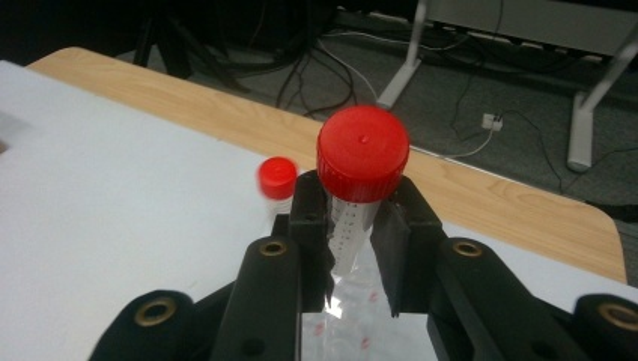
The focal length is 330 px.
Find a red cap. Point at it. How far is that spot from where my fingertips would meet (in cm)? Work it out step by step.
Where the fingertips would meet: at (344, 199), depth: about 11.2 cm
Red cap: at (277, 169), depth: about 16.2 cm
Forward = object depth - fingertip depth = 16.2 - 11.2 = 5.0 cm
Right of the fingertips: about -2.9 cm
Down from the fingertips: about -1.2 cm
Straight-line distance = sqrt(forward^2 + right^2 + down^2) = sqrt(5.0^2 + (-2.9)^2 + (-1.2)^2) = 5.9 cm
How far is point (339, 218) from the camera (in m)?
0.082
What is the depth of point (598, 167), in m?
1.169
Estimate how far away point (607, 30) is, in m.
1.171
